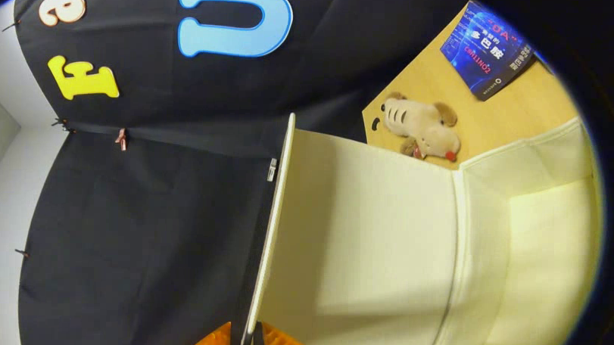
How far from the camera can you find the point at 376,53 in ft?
2.099

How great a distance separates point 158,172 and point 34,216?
68.5cm

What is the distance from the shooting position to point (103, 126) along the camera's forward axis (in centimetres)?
93.8

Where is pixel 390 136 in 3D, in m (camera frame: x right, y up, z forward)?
(0.239, 0.124, 0.680)

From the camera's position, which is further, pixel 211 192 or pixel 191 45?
pixel 211 192

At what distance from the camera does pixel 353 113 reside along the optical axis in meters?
0.909

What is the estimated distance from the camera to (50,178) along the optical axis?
706 mm

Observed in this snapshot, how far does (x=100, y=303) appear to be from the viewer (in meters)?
0.550

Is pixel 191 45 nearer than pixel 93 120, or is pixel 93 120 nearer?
pixel 191 45

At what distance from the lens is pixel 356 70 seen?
721mm

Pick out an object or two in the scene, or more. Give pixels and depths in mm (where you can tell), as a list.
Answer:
- blue book (486, 45)
- wooden table (436, 84)
- box lid (360, 243): 192 mm
- plush dog (425, 130): 457 mm

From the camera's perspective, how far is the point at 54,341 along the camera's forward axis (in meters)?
0.341

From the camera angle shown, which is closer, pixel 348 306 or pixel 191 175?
pixel 348 306

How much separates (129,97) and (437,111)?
105.7 cm

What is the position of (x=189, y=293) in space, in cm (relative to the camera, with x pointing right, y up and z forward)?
(-41.1, -49.2, 71.7)

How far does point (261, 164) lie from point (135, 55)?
2.411ft

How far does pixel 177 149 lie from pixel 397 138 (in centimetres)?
88.7

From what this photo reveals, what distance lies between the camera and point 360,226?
0.198 m
